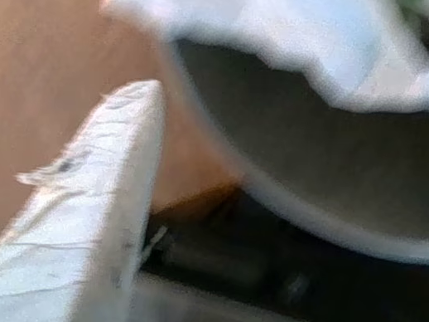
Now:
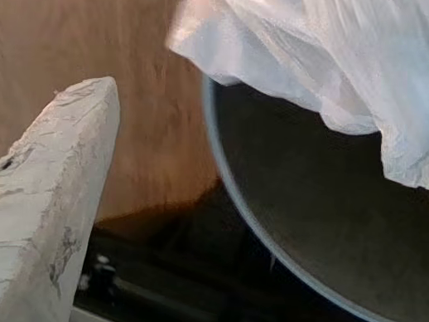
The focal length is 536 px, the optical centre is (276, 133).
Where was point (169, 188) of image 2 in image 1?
[226, 165]
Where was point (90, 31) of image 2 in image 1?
[132, 29]
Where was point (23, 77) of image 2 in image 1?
[84, 82]
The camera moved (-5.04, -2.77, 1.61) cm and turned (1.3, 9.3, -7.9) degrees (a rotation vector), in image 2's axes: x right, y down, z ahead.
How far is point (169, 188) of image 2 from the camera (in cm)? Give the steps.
Same point in image 1: (226, 165)
Lens distortion: small
Corrected for the turn = (226, 165) rotated by (-1.3, -9.3, 7.9) degrees = (131, 165)
Parallax in x = 131 - 169 = -38 px
Pixels from centre = 131 - 276 = -145 px
Depth = (focal length * move right - pixels from centre * move ahead) / parallax = (536 * (-5.04) - (-145) * 1.61) / (-38) = (-2701.44 - (-233.45)) / (-38) = -2467.99 / (-38) = 64.9 cm
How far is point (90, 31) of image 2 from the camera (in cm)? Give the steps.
Same point in image 1: (132, 29)
Lens distortion: small
Corrected for the turn = (132, 29) rotated by (-1.3, -9.3, 7.9) degrees = (51, 10)
Parallax in x = 51 - 90 = -39 px
Pixels from centre = 51 - 276 = -225 px
Depth = (focal length * move right - pixels from centre * move ahead) / parallax = (536 * (-5.04) - (-225) * 1.61) / (-39) = (-2701.44 - (-362.25)) / (-39) = -2339.19 / (-39) = 60.0 cm
